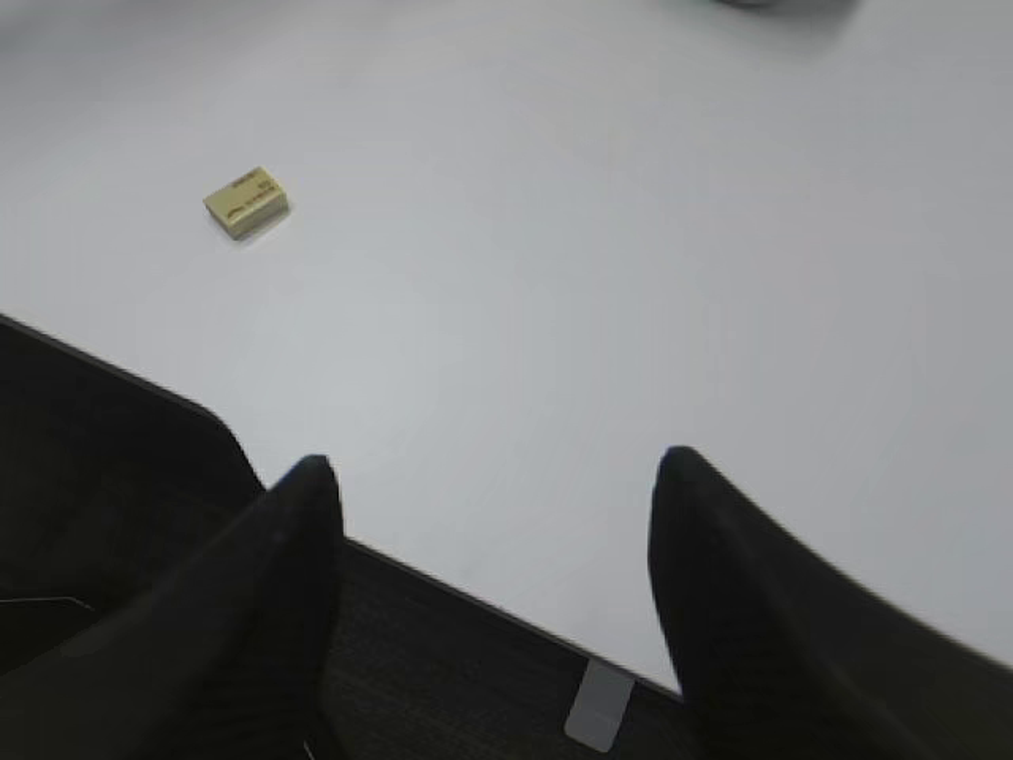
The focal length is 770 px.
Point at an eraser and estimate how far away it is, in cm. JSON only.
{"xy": [250, 201], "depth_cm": 36.6}
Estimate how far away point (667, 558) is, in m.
0.113
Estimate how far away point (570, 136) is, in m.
0.414
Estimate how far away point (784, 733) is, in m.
0.074
